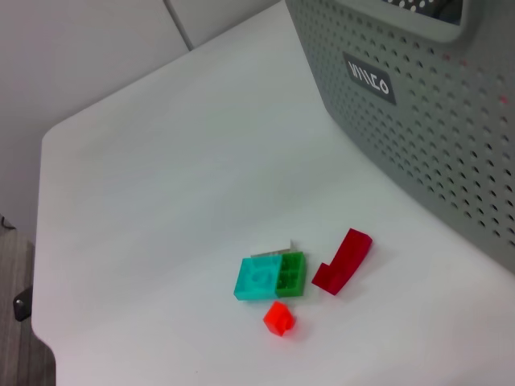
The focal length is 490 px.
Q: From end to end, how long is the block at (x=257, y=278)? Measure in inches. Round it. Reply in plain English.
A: It's about 2 inches long.
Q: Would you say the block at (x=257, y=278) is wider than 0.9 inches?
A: Yes
